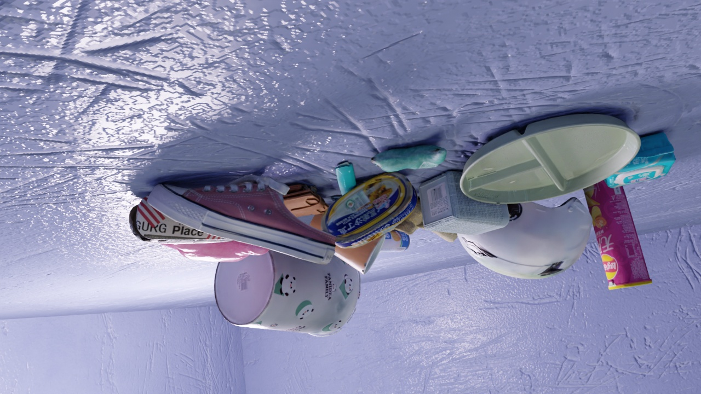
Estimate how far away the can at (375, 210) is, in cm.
73.9
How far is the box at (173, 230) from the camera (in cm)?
70.1
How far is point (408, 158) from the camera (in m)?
0.615
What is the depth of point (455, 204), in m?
0.755
